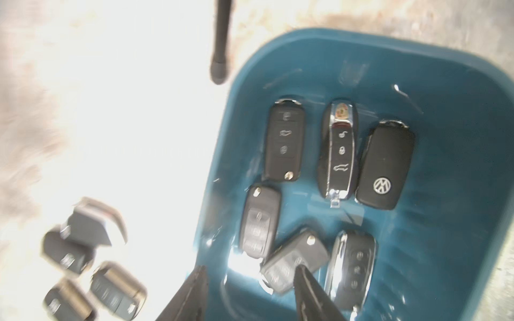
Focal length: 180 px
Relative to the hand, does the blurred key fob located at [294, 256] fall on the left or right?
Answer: The answer is right.
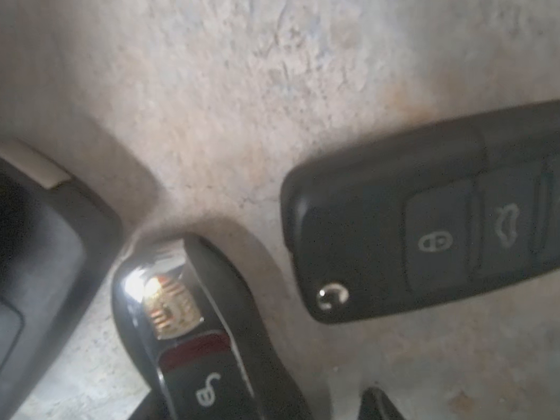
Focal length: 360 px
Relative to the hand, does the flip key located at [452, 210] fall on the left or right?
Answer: The answer is right.
